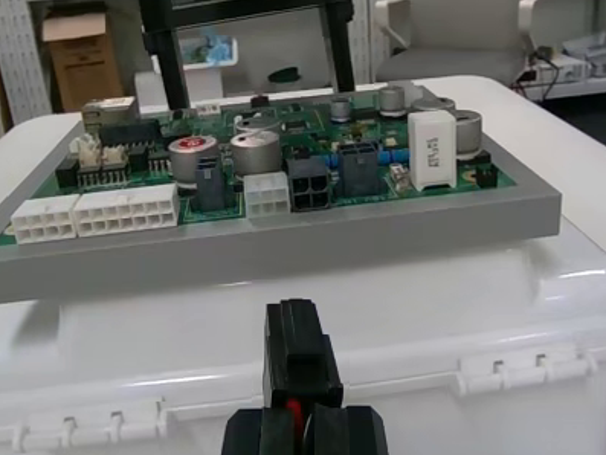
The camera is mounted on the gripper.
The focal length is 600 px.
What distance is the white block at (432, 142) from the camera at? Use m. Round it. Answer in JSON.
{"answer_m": 0.19}

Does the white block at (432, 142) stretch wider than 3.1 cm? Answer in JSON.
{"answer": false}

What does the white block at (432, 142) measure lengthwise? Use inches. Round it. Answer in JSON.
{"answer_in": 1}

